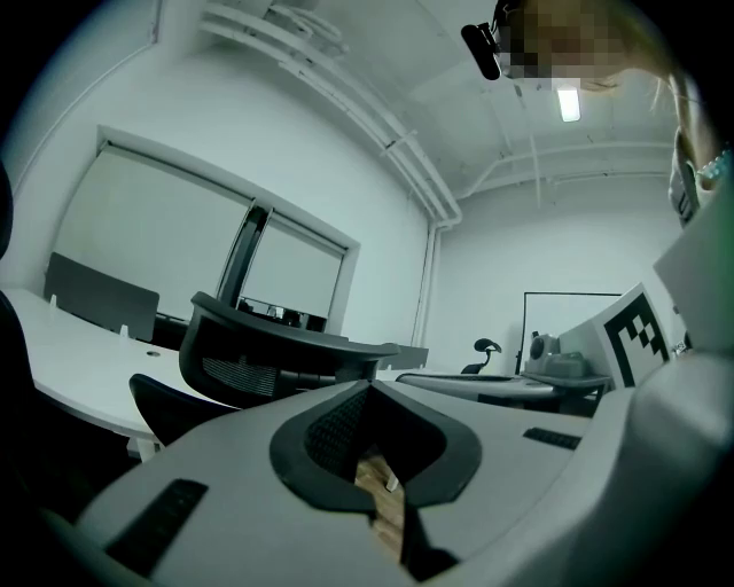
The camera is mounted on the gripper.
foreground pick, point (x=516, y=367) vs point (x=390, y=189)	point (x=516, y=367)
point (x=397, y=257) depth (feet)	5.6
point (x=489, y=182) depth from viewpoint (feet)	5.9
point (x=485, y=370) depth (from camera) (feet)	5.1
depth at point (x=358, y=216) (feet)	4.5
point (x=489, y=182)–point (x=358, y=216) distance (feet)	6.5
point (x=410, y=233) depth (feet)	6.2
